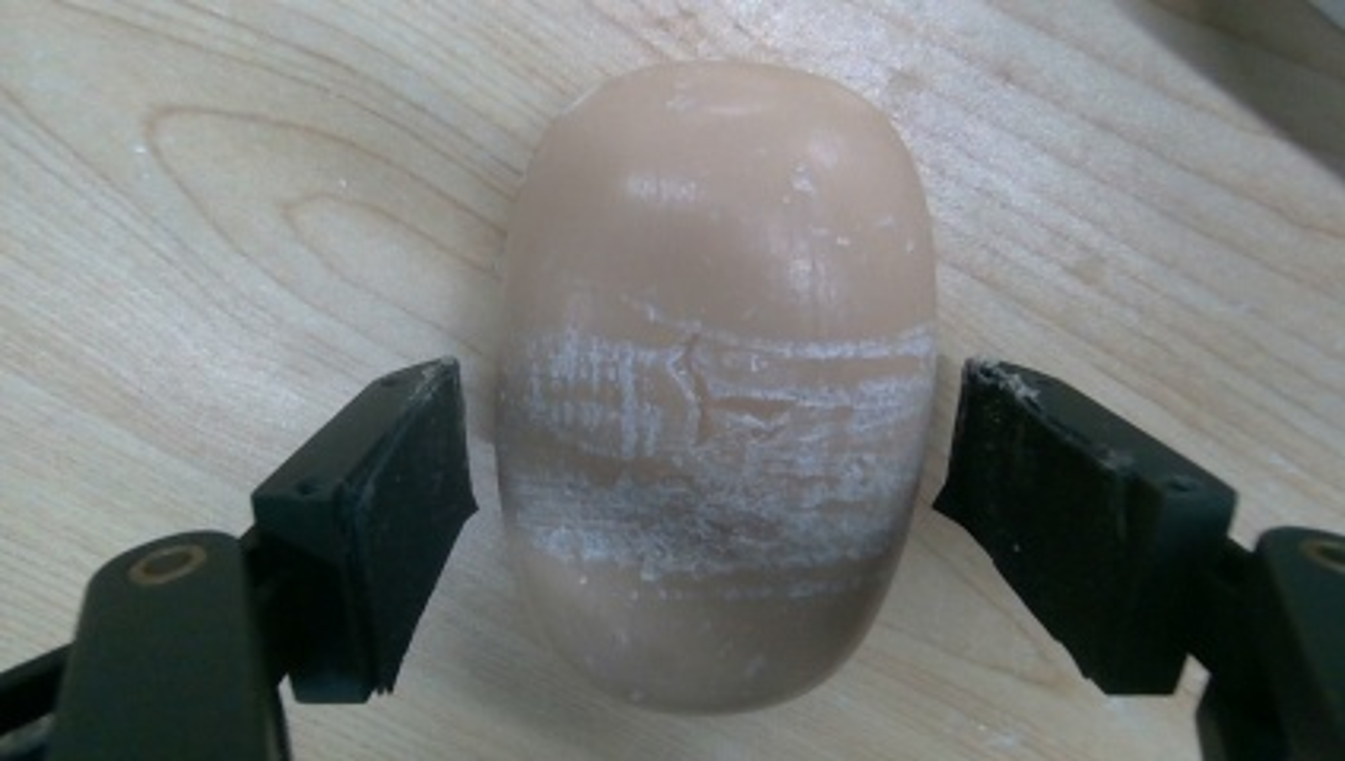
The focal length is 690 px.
physical length of the beige oval soap bar at <721, 382>:
7.6 cm
the beige oval soap bar at <721, 382>_width:
4.9 cm
